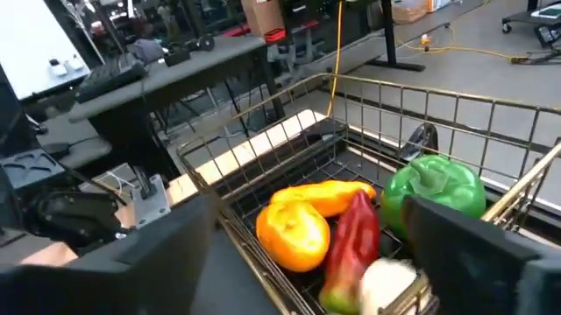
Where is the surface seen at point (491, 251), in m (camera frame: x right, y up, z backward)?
(0.048, -0.022, -0.066)

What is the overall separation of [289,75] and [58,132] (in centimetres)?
277.7

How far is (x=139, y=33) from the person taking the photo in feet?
9.104

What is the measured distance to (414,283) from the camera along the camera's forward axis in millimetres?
119

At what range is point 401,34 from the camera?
3834 millimetres

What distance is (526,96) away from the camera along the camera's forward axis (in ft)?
6.160

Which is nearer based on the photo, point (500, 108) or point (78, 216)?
point (78, 216)

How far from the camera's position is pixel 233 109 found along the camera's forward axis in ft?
10.246

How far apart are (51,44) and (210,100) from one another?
1.507 metres

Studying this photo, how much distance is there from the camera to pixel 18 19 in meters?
2.199

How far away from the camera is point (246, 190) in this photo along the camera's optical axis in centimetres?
41.0

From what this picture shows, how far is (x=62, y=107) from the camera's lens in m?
2.522

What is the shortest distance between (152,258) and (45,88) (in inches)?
124.74

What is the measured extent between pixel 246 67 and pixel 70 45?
2.544 meters

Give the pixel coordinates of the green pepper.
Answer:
(434, 194)

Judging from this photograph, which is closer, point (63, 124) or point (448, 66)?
point (63, 124)

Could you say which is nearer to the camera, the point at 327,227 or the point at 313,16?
the point at 327,227

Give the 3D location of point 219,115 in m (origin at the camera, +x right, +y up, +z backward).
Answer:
(-0.723, 0.473, -3.123)
